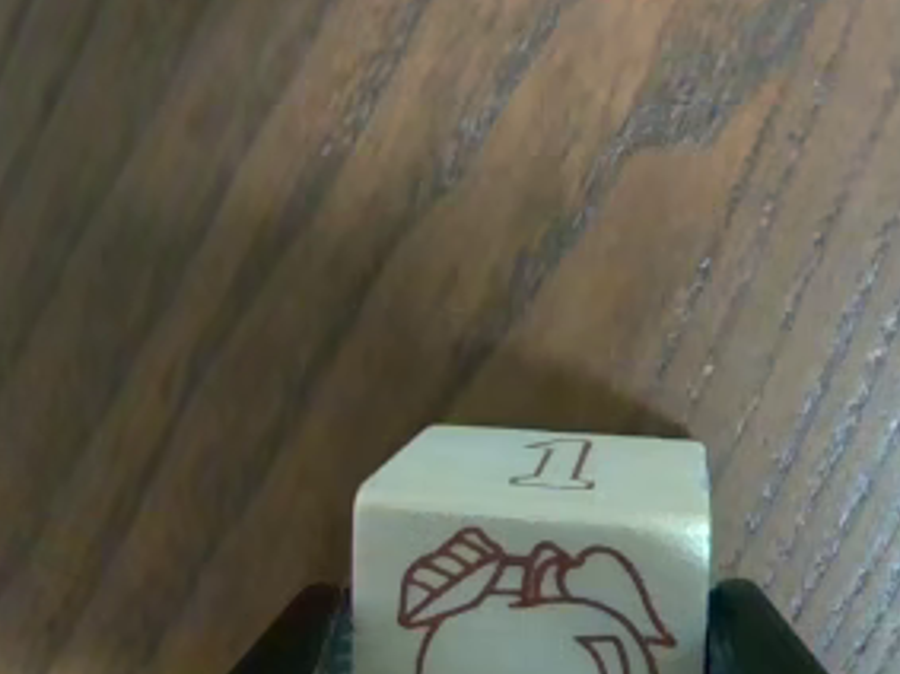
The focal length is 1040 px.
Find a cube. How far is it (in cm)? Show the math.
Location: (532, 535)
Opposite edges: (355, 631), (705, 636)
Span in the image = √((705 - 355)² + (636 - 631)²) = 350 px
True span ≈ 2.9 cm
Distance = focal length · true span / span in the image = 1040 · 2.9 / 350 = 8.6 cm
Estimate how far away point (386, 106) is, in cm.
11.7
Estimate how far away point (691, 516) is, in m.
0.08
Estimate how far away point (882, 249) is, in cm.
10.8
